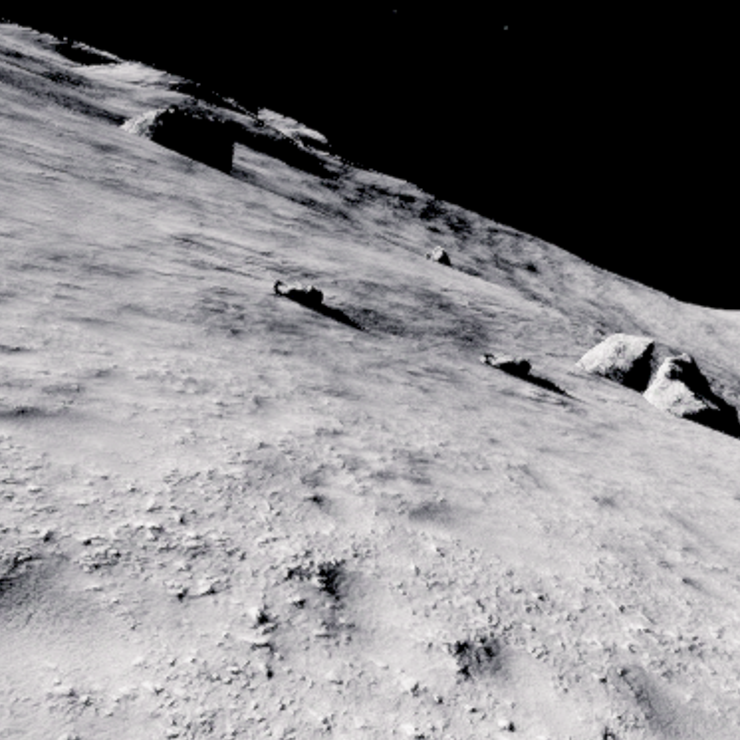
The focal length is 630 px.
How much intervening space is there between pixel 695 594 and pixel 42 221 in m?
15.3

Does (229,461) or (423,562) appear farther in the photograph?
(229,461)

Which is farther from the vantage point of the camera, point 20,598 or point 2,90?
point 2,90

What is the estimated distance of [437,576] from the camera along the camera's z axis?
5.50 meters

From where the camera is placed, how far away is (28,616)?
3276mm

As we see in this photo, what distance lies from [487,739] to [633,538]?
5.34 metres

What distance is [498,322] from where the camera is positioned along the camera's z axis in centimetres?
3400

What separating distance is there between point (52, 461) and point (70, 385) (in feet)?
6.32

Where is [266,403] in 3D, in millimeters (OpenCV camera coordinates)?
(-1432, 433, 8611)

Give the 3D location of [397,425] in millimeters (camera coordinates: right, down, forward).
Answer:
(360, 804, 10143)

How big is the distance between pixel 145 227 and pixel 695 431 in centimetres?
1925

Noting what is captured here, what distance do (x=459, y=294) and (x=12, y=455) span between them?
115 ft

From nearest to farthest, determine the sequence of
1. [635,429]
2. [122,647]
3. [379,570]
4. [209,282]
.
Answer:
[122,647], [379,570], [209,282], [635,429]

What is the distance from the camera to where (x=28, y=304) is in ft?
29.1

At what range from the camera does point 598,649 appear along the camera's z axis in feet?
17.4

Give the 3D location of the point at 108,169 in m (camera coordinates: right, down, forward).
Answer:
(-14.13, -10.79, 31.55)

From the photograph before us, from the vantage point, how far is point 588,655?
16.9 feet

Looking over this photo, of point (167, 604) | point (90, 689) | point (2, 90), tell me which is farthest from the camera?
point (2, 90)

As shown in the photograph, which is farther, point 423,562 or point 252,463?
point 252,463

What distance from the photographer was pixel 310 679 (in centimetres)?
368

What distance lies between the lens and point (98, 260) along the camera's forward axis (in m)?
13.5

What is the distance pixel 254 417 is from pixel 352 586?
3410 mm

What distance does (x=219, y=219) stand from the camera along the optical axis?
99.8 feet
